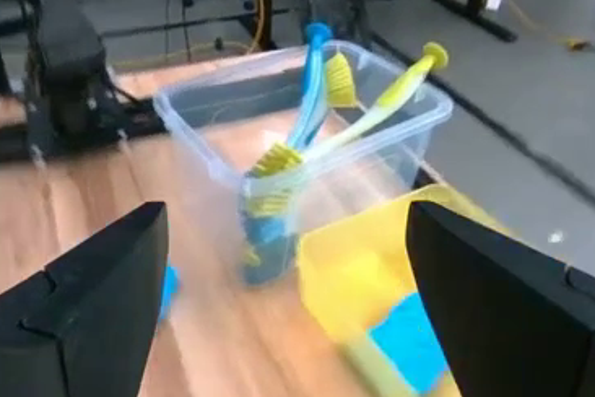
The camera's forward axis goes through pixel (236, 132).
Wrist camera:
Give the blue sponge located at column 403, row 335's location relative to the fingertip point as (x, y, z) in cm; axes follow the camera with x right, y up, z backward. (12.3, -15.6, -33.7)
